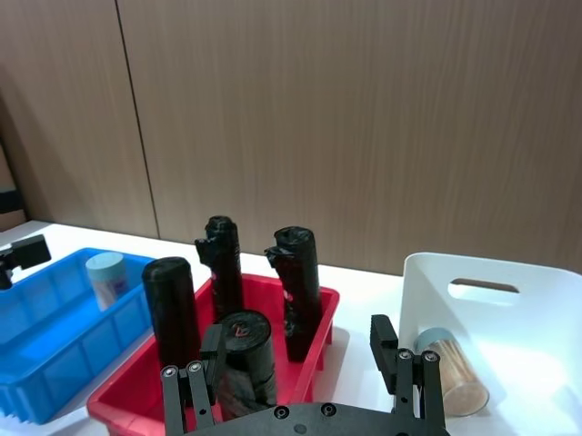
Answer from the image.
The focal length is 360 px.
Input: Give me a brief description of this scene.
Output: Three open plastic containers, one blue, one red and one white, sit on a white surface in front of brown wood-look panels. The red one holds four black cylinders, while the blue and white ones each hold a small container with a pale blue lid. Dark gripper fingers reach in from the bottom of the view.
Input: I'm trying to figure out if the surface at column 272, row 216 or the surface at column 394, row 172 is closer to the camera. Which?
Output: the surface at column 394, row 172
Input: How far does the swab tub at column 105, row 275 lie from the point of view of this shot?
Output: 49.3 centimeters
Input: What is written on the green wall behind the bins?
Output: The wall isn't green; it's brown wood-look panelling.
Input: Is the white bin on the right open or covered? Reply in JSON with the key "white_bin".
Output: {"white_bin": "open"}
